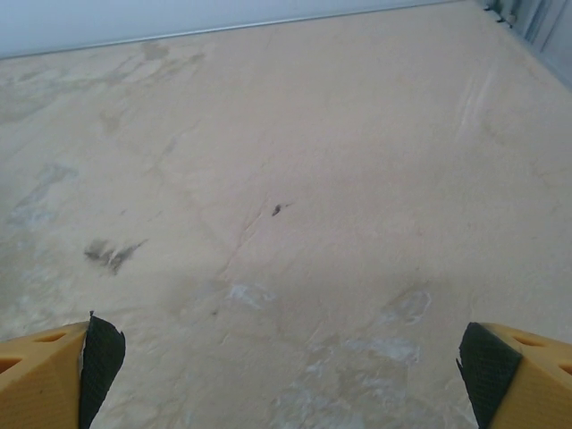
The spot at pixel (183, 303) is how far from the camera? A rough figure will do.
about 17 centimetres
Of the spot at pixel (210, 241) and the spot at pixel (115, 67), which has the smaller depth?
the spot at pixel (210, 241)
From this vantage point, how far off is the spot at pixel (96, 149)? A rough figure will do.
about 26 centimetres
